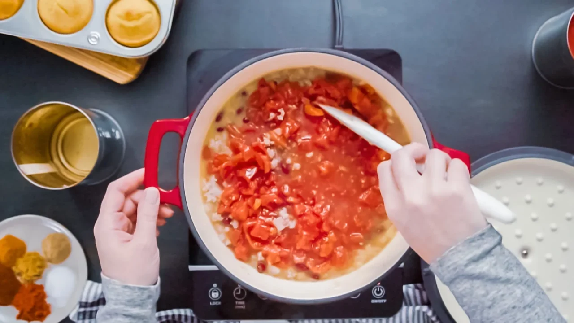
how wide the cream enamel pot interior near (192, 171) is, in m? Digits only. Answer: 0.263
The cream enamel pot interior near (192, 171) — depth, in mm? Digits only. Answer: 628
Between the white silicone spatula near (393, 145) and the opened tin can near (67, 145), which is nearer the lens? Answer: white silicone spatula
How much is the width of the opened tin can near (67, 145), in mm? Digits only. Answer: 97
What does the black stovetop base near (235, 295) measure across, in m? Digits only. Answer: 0.317
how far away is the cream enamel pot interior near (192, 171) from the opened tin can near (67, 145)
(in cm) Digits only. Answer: 17.1
